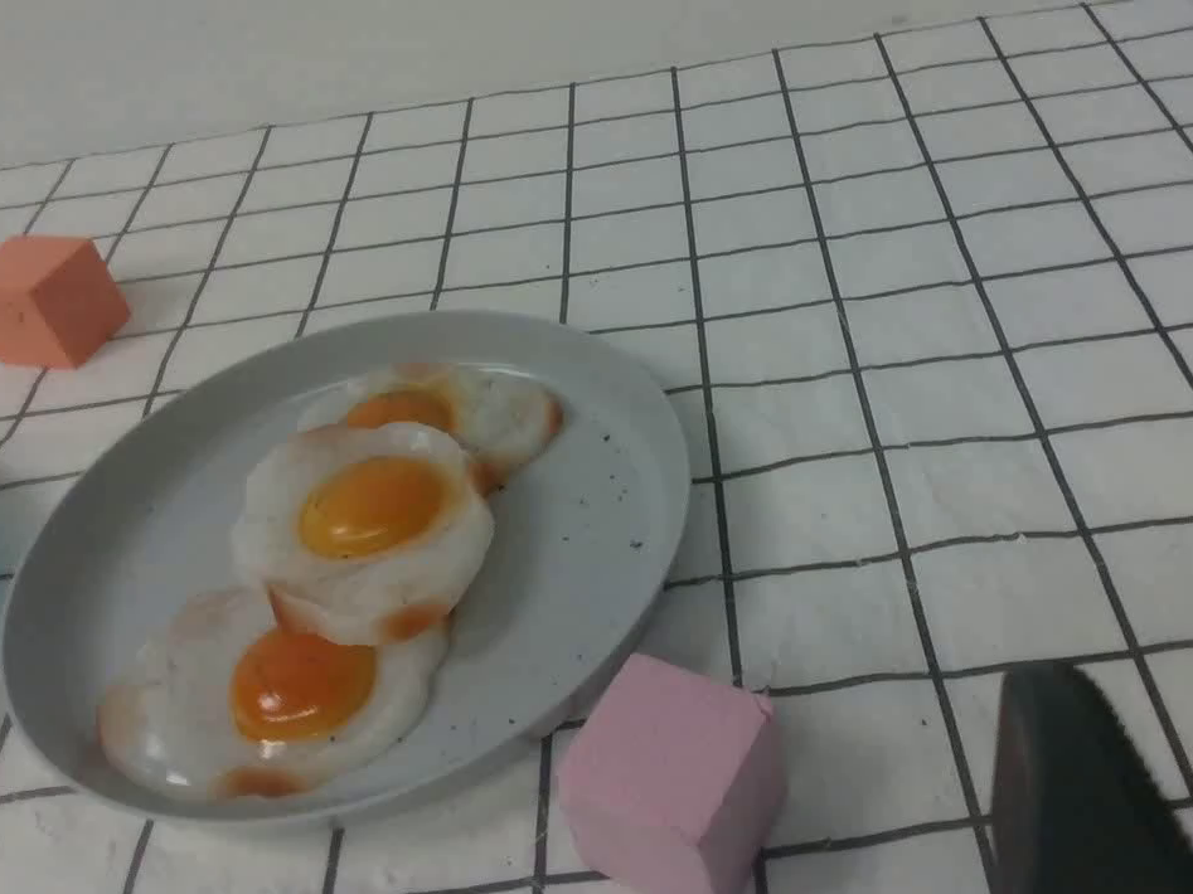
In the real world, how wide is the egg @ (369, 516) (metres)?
0.074 m.
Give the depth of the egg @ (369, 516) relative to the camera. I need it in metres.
0.313 m.
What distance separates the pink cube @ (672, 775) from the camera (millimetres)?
227 mm.
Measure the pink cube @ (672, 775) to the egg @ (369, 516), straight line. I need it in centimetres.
13.0 cm.
